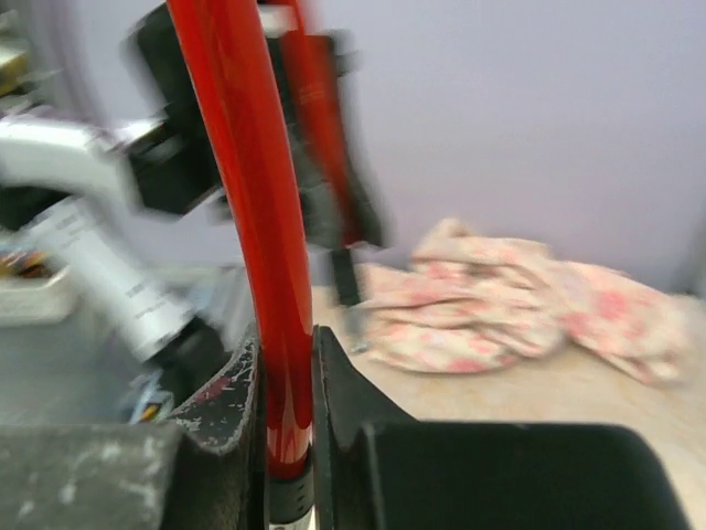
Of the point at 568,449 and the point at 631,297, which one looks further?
the point at 631,297

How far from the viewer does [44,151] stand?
40.3cm

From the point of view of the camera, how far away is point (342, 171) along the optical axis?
0.214m

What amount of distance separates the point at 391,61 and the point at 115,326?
1.921 feet

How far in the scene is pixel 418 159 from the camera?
29.17 inches

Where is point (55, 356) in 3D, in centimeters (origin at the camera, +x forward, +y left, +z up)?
(69.3, 45.7, -14.0)

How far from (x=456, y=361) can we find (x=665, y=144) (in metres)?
0.435

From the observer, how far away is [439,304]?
2.376ft

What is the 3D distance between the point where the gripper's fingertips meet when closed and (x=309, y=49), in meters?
0.139

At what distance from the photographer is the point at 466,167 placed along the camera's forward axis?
0.748 m

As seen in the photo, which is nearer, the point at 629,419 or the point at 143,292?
the point at 143,292

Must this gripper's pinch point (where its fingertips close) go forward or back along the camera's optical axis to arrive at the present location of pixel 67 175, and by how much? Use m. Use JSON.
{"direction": "forward", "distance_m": 0.263}

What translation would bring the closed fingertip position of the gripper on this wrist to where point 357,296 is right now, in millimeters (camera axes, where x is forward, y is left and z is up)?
(68, -19, 7)

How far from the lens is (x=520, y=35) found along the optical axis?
632 millimetres

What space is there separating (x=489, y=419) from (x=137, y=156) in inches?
20.54

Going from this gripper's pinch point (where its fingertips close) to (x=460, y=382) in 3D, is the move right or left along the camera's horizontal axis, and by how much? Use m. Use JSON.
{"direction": "right", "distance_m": 0.165}

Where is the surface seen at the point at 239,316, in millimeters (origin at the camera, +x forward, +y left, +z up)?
(772, 186, -84)

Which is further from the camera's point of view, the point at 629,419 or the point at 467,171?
the point at 467,171

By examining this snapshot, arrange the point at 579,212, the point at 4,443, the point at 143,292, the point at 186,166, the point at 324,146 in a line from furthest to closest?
1. the point at 579,212
2. the point at 143,292
3. the point at 186,166
4. the point at 324,146
5. the point at 4,443

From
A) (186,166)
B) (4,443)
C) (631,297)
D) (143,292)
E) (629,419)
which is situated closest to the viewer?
(4,443)

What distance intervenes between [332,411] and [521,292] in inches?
26.60

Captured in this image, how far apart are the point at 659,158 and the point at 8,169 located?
837 millimetres

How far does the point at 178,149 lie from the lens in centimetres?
32.4

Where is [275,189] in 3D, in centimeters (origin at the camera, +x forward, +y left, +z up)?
(9.0, 1.5, 1.4)

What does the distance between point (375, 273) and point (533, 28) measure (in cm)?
41.3

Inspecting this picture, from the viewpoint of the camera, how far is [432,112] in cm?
69.5

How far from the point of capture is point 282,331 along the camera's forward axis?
0.354 feet
